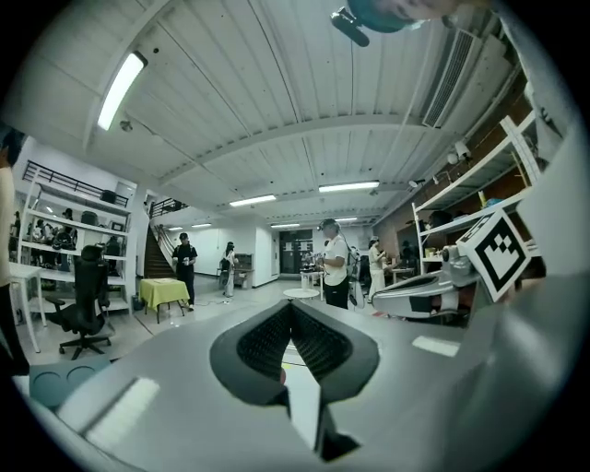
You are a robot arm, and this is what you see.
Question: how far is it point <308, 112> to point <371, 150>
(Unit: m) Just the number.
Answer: 1.348

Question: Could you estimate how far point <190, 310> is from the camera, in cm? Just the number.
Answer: 234.0

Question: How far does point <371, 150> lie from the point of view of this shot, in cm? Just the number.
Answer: 207.6

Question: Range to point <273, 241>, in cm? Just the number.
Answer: 621.0

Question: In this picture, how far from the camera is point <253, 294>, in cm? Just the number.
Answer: 409.2

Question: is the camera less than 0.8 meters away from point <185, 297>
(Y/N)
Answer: N

